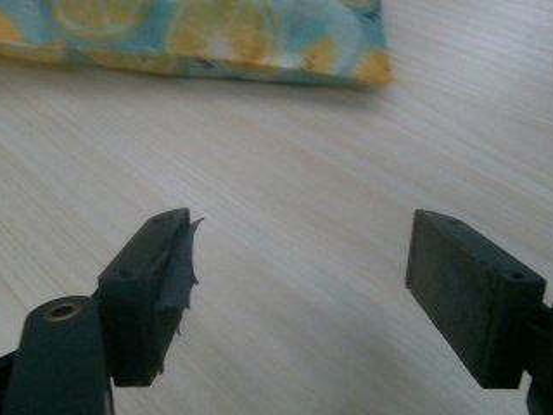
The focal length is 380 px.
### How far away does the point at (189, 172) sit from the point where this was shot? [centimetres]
Around 16.3 cm

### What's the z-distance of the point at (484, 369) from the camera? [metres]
Around 0.071 m

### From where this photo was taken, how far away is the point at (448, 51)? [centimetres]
Around 19.5 cm

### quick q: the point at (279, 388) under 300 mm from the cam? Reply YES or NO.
YES

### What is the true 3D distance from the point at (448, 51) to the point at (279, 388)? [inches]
Around 7.1 in

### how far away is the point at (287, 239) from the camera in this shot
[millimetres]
Around 145 mm

